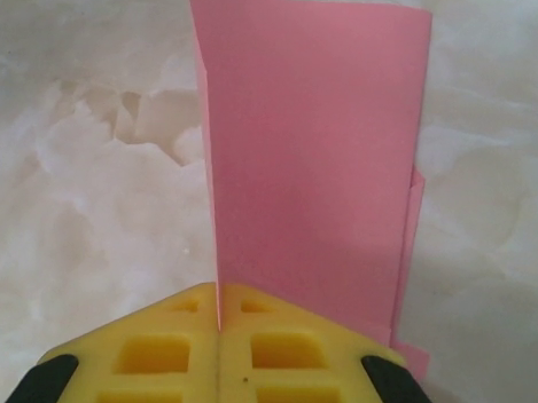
**Question:** Determine how far the end effector tips are from the paper located at (x=312, y=166). Report lengths in inches. Roughly is fine. Format: JSON
**Answer:** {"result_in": 2}

